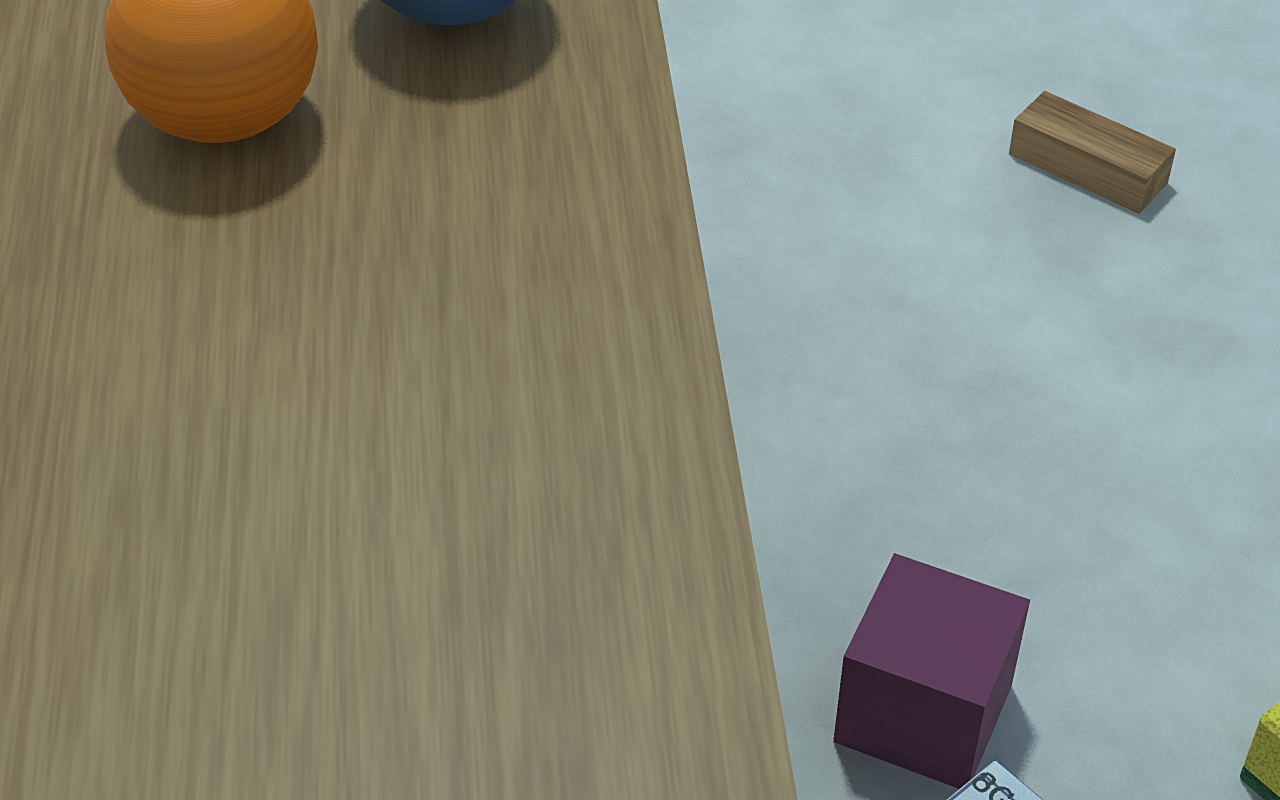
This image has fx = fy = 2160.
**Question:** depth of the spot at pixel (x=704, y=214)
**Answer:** 93.8 cm

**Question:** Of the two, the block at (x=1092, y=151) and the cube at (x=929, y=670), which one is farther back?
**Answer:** the block

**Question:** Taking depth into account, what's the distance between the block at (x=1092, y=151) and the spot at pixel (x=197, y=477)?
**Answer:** 50.8 cm

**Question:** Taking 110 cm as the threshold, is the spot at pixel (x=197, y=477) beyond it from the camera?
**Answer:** no

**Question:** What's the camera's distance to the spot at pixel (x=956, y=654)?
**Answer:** 71.2 cm

